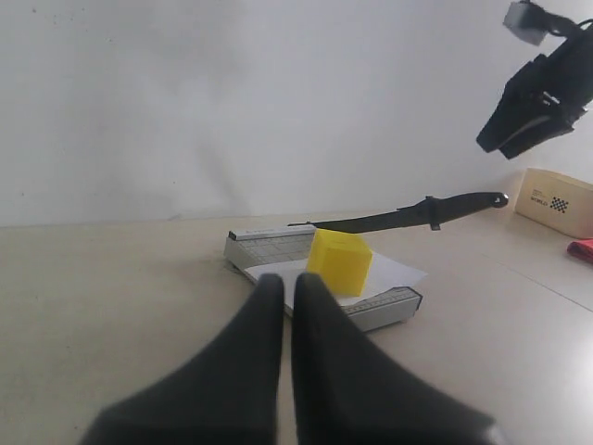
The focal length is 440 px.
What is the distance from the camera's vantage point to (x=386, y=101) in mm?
935

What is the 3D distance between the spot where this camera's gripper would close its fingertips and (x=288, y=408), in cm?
33.3

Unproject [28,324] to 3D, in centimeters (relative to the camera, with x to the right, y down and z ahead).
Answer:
(-25.5, 11.9, 44.0)

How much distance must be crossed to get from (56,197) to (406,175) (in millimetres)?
757

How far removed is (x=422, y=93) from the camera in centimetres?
98.8

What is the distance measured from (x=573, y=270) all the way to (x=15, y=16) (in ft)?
3.563

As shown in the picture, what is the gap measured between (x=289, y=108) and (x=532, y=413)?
1.865 ft

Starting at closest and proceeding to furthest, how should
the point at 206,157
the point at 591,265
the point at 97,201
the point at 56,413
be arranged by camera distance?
the point at 56,413 → the point at 97,201 → the point at 206,157 → the point at 591,265

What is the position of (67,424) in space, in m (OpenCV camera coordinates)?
(-0.172, 0.171, 0.347)

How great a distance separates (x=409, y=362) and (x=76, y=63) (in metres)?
0.553

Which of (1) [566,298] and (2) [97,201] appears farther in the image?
(1) [566,298]

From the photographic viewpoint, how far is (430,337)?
58.5 centimetres

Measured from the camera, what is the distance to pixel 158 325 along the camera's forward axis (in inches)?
19.03

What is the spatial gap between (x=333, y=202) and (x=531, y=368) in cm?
49.8

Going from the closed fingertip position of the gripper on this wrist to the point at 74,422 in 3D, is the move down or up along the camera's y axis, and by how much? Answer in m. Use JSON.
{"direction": "down", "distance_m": 0.142}

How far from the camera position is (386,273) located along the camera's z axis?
651 mm

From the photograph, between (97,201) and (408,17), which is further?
(408,17)

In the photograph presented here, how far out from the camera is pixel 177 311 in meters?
0.515

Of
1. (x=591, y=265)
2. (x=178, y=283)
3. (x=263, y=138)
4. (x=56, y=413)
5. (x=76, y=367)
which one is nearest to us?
(x=56, y=413)

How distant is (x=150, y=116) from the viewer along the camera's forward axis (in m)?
0.660

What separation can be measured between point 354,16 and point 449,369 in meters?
0.597

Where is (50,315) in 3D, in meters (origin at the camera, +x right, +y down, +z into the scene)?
(-0.245, 0.116, 0.461)

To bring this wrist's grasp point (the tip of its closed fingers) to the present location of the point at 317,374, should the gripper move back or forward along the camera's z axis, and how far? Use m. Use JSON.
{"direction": "back", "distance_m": 0.051}

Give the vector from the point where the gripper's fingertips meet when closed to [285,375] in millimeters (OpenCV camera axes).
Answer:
(-4, 147, 334)

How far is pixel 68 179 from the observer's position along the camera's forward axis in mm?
630

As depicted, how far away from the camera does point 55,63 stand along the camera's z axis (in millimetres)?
565
